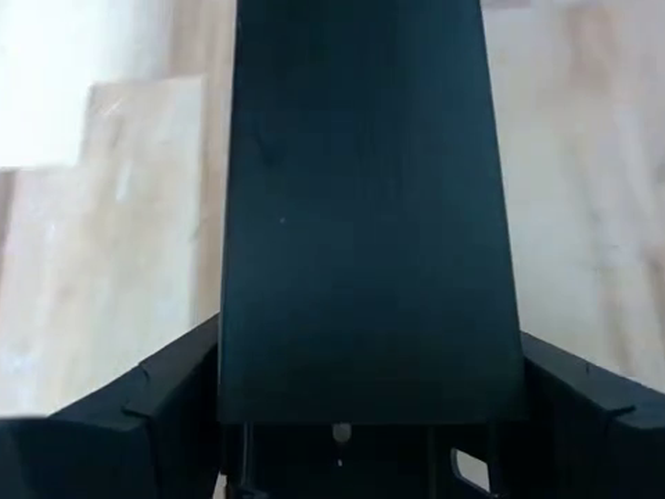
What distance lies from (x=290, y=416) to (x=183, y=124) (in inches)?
4.38

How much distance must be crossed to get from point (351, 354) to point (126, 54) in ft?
0.466

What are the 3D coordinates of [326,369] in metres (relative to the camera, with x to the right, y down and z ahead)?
(-0.001, 0.020, 0.074)

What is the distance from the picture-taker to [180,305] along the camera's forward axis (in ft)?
0.434

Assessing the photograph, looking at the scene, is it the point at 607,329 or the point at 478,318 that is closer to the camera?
the point at 478,318

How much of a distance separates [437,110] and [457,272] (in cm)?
3.2

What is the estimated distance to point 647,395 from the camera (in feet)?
0.219

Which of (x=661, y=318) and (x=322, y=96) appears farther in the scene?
(x=661, y=318)

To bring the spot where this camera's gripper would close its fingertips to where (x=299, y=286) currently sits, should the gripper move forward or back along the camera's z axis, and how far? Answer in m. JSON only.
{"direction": "back", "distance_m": 0.032}

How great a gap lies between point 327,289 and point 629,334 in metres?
0.089

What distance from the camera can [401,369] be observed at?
0.074m

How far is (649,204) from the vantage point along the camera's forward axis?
0.126m

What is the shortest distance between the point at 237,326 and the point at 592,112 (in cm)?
12.1

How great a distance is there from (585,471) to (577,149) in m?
0.096

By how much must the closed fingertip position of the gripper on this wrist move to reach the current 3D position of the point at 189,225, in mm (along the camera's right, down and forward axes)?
(-50, -28, 29)

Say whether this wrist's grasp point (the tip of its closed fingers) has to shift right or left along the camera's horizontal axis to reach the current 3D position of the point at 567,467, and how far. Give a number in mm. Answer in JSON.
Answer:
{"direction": "right", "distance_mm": 31}

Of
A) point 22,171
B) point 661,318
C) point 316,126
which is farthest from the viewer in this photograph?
point 22,171

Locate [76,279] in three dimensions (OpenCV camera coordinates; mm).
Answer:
(-81, 9, 137)

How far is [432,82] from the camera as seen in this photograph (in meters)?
0.089

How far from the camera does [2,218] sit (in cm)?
14.6

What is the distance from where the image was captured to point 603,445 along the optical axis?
0.062 m

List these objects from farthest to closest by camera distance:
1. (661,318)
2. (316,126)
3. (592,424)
1. (661,318)
2. (316,126)
3. (592,424)

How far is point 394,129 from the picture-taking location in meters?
0.087

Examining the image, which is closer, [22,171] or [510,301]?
[510,301]

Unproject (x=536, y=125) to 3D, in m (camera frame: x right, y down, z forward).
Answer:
(0.060, -0.036, 0.134)

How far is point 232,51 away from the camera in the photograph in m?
0.152

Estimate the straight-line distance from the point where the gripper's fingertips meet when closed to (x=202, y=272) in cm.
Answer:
5.3
